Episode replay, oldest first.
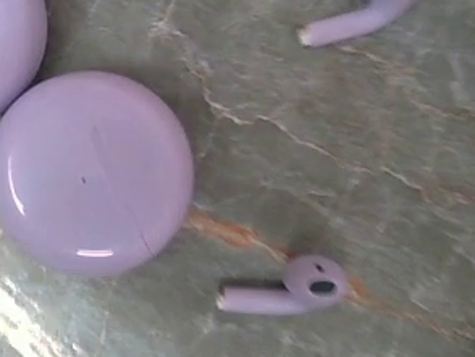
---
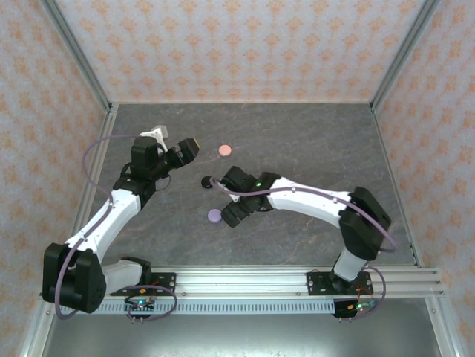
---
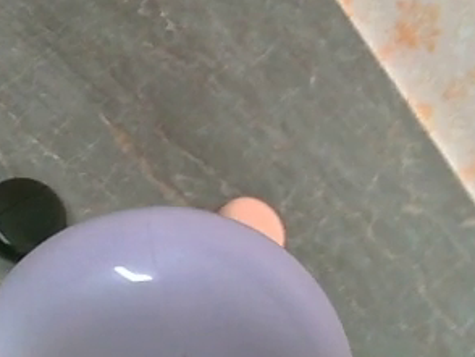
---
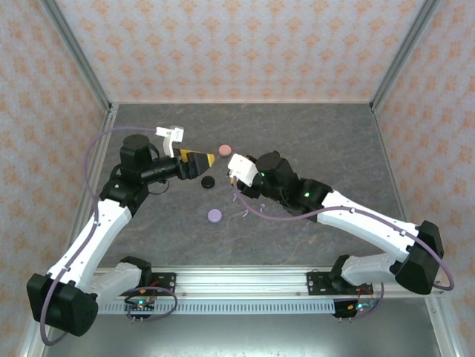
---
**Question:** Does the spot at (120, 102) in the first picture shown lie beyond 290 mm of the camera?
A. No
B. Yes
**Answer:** A.

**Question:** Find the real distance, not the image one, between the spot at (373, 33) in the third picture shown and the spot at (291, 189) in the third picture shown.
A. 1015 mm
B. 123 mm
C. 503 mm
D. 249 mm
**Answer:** D.

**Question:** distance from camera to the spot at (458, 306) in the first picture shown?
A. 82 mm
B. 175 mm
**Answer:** B.

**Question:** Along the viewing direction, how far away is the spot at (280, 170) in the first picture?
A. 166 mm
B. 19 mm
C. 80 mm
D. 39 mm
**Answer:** A.

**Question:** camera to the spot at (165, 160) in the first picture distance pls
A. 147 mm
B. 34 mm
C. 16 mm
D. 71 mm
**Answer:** A.

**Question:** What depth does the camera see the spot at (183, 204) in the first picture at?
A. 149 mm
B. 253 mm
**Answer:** A.

